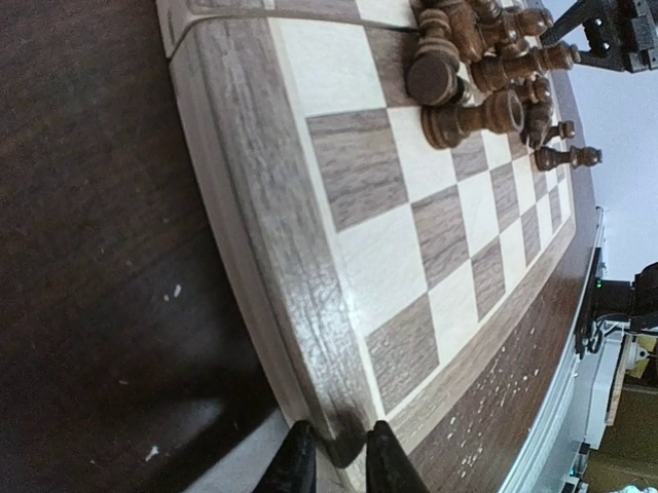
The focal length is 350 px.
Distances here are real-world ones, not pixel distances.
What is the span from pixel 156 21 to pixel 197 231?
6.4 centimetres

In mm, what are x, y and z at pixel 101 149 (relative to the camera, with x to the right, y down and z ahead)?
(-59, -26, 69)

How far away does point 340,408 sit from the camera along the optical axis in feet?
0.286

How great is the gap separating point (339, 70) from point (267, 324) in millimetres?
70

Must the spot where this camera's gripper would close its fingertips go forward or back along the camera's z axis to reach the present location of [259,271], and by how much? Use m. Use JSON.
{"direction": "back", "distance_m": 0.018}

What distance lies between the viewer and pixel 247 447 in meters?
0.096

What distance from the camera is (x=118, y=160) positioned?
7.2 cm

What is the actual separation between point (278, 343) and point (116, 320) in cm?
4.2

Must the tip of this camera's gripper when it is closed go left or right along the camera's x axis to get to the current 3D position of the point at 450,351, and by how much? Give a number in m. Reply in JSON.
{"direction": "right", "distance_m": 0.042}

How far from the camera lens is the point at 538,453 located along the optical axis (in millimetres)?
314

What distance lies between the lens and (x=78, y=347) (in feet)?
0.218

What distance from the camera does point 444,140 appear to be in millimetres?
112

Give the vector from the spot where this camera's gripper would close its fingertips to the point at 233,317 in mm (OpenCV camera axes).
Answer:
(-31, -35, 2)

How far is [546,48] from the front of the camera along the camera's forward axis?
0.119 m

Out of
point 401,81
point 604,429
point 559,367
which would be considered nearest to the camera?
point 401,81

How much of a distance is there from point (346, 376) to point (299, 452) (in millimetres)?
24

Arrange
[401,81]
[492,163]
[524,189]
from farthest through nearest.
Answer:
[524,189], [492,163], [401,81]

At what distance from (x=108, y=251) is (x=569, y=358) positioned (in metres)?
0.482

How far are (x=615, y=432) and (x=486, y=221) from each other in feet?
9.226

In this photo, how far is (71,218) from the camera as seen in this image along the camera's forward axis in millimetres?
65

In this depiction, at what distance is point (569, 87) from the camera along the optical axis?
1.277 ft

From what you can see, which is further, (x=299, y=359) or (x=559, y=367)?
(x=559, y=367)

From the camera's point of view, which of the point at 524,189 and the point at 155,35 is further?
the point at 524,189

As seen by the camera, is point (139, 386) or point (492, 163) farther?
point (492, 163)

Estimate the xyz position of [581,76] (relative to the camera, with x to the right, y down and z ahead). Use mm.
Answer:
(383, -284, 404)

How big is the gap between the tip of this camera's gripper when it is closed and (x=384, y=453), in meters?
0.023

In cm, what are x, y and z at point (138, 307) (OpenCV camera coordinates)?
(-5.0, 1.3, 7.7)
